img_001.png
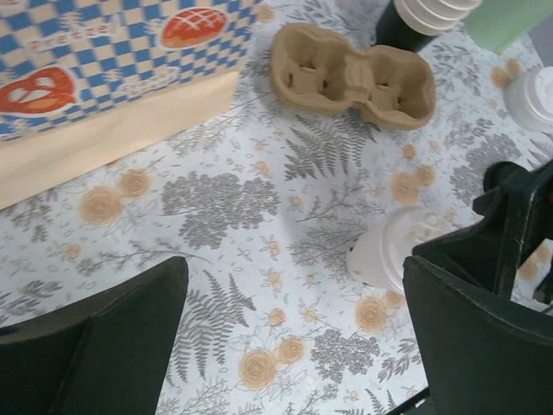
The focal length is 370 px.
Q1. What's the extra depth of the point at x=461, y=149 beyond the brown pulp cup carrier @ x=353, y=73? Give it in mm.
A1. 88 mm.

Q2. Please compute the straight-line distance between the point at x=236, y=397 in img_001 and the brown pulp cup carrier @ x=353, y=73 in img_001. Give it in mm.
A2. 387 mm.

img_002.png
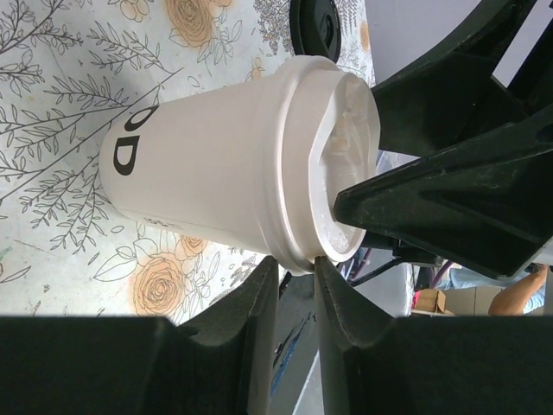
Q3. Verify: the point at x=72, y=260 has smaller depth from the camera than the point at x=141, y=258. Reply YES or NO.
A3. YES.

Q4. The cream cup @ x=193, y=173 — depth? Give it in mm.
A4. 144 mm.

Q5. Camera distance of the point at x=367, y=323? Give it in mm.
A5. 77 mm.

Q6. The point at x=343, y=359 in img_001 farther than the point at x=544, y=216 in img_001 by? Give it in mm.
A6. 225 mm.

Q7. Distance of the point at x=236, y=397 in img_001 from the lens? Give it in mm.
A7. 388 mm.

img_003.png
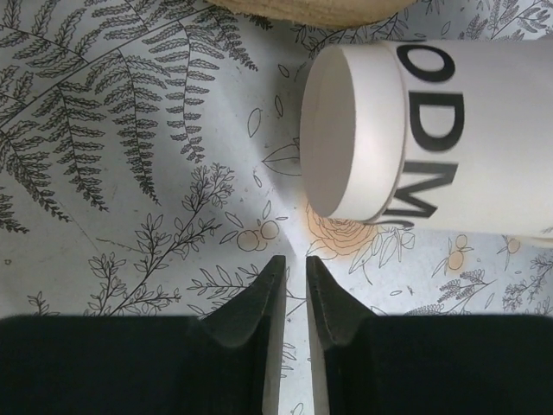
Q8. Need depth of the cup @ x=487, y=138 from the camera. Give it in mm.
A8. 108 mm.

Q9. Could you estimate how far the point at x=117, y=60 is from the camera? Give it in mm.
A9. 139 mm.

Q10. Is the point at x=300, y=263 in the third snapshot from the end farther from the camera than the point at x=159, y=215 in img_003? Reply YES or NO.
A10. YES.

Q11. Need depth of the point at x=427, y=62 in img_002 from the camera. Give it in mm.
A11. 176 mm.

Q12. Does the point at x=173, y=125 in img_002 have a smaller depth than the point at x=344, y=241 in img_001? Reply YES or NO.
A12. YES.

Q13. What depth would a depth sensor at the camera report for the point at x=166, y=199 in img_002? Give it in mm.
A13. 158 mm.

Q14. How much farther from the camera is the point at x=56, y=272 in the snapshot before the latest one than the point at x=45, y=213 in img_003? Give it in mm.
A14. 39 mm.

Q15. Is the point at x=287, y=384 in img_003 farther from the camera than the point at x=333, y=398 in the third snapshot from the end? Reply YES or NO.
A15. NO.

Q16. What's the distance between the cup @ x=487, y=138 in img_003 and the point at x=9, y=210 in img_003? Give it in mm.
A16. 157 mm.

